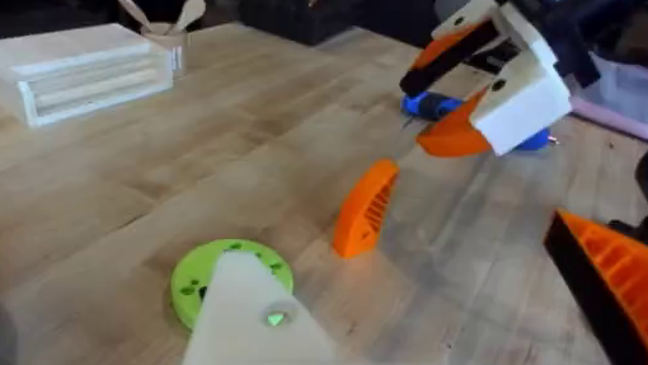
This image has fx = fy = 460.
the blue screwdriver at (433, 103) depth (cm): 69
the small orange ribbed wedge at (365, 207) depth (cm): 40
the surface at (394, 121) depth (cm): 68
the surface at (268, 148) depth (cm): 56
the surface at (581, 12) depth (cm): 31
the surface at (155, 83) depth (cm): 64
